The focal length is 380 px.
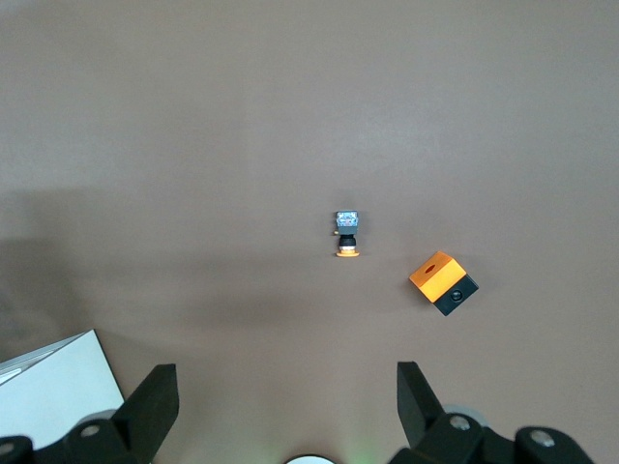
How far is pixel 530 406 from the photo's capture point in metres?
0.685

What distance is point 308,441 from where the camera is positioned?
70.8cm

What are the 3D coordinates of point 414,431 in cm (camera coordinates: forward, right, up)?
(12.5, 3.5, -6.7)

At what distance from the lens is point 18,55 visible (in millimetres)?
627

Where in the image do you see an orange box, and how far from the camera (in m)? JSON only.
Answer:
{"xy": [443, 282], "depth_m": 0.586}

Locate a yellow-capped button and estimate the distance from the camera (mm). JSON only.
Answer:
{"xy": [347, 235], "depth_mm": 629}

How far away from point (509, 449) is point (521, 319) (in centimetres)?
65.9

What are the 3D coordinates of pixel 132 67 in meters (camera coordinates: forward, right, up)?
(0.625, -0.301, 0.280)

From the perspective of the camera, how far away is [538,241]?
0.645 metres

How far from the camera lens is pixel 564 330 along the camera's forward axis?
0.664 meters

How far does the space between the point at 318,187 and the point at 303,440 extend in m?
0.479

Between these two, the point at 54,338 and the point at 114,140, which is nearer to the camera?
the point at 114,140

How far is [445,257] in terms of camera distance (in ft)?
1.994

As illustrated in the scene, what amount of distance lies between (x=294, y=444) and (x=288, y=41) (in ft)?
2.380

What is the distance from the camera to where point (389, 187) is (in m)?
0.640

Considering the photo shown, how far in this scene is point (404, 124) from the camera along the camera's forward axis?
625 millimetres

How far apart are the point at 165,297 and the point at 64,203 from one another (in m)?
0.244

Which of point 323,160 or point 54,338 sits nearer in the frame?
point 323,160
